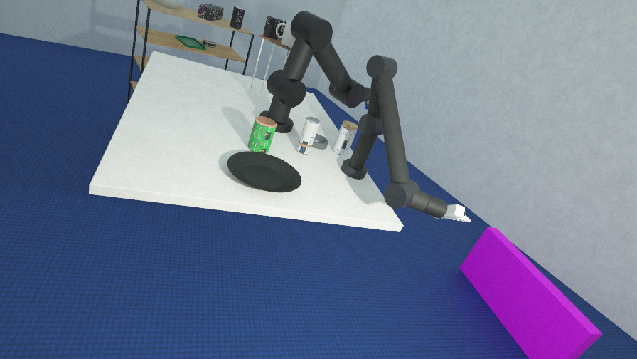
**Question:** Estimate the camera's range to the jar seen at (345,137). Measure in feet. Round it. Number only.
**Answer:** 5

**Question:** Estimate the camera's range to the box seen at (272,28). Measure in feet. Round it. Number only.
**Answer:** 5

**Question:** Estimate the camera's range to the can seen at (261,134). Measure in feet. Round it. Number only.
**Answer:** 4

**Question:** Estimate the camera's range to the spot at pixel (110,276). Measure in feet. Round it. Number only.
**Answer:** 5

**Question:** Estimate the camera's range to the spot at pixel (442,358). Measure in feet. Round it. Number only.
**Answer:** 6

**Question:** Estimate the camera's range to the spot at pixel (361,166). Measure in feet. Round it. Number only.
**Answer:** 4

